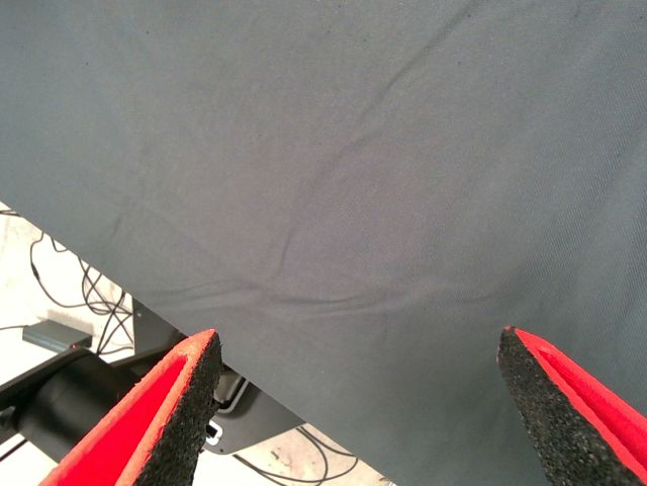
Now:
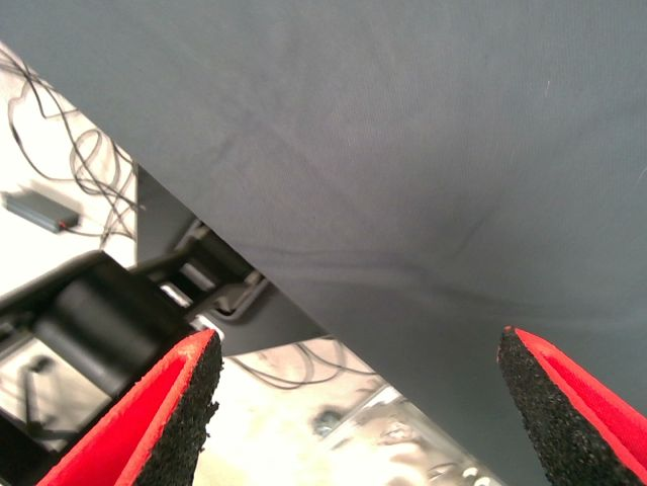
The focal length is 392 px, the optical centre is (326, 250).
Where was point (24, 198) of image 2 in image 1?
[40, 327]
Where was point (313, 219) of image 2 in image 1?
[181, 263]
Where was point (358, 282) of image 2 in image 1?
[221, 306]
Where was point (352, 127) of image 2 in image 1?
[192, 193]
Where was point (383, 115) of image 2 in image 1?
[209, 182]
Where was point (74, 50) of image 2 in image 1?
[17, 178]
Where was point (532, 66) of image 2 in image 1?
[288, 132]
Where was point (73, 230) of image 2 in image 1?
hidden
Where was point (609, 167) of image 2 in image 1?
[357, 186]
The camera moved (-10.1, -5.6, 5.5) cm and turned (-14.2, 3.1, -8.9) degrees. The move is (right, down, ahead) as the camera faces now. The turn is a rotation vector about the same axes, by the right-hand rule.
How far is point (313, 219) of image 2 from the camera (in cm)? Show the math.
Same point in image 1: (181, 263)
Lens distortion: small
Without the rotation = (181, 263) rotated by (14.2, -3.1, 8.9) degrees = (159, 138)
Shift in x = 159 - 313 = -154 px
Pixels from centre = 159 - 326 = -167 px
Depth = (focal length * move right - pixels from centre * move ahead) / shift = (392 * (-10.1) - (-167) * 5.5) / (-154) = (-3959.2 - (-918.5)) / (-154) = -3040.7 / (-154) = 19.7 cm
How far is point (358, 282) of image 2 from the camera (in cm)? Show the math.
Same point in image 1: (221, 306)
Lens distortion: small
Without the rotation = (221, 306) rotated by (14.2, -3.1, 8.9) degrees = (198, 190)
Shift in x = 198 - 358 = -160 px
Pixels from centre = 198 - 326 = -128 px
Depth = (focal length * move right - pixels from centre * move ahead) / shift = (392 * (-10.1) - (-128) * 5.5) / (-160) = (-3959.2 - (-704)) / (-160) = -3255.2 / (-160) = 20.3 cm
